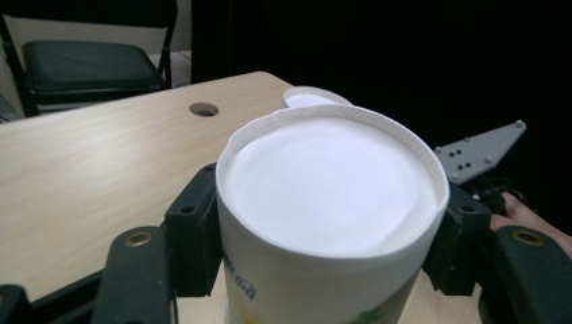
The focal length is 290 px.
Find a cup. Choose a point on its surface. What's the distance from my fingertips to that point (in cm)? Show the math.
Where the fingertips would meet: at (311, 181), depth ≈ 11.4 cm
Cup: at (332, 185), depth ≈ 7.7 cm
Ahead = object depth - fingertip depth = 7.7 - 11.4 = -3.7 cm
Right of the fingertips ≈ 0.3 cm
Down from the fingertips ≈ -0.1 cm
Straight-line distance = sqrt(ahead^2 + right^2 + down^2) = sqrt((-3.7)^2 + 0.3^2 + (-0.1)^2) = 3.7 cm
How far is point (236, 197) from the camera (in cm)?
7.4
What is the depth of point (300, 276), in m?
0.061
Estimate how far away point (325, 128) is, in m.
0.092
